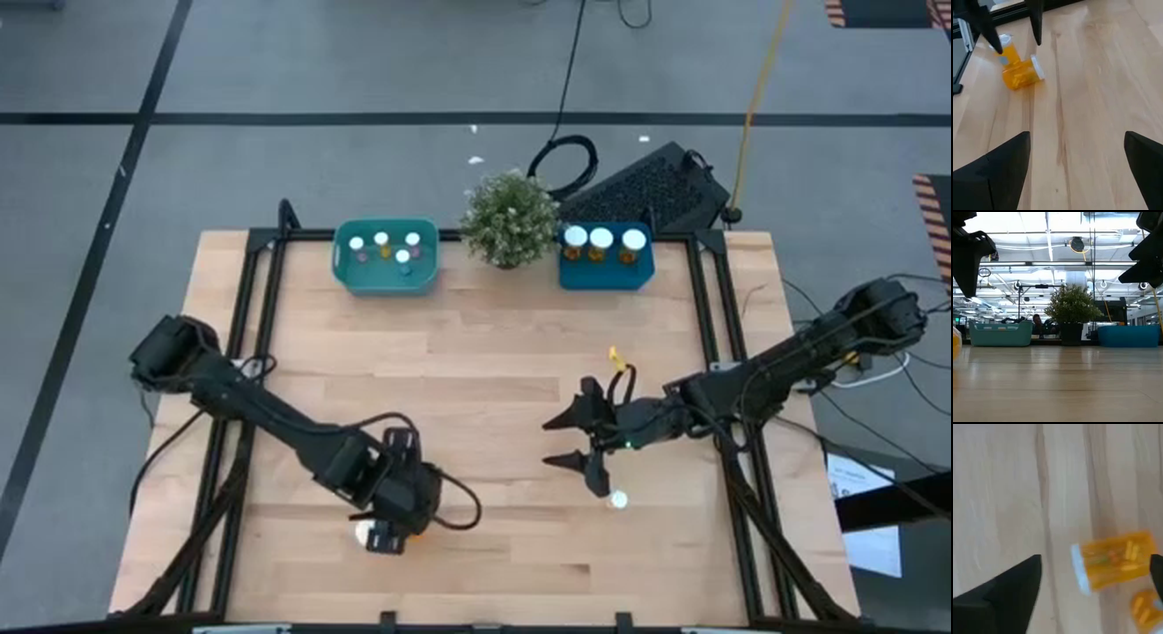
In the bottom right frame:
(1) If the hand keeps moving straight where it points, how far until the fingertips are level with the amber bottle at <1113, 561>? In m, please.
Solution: That'd be 0.057 m.
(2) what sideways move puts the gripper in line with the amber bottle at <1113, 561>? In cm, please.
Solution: 2.0 cm right or so.
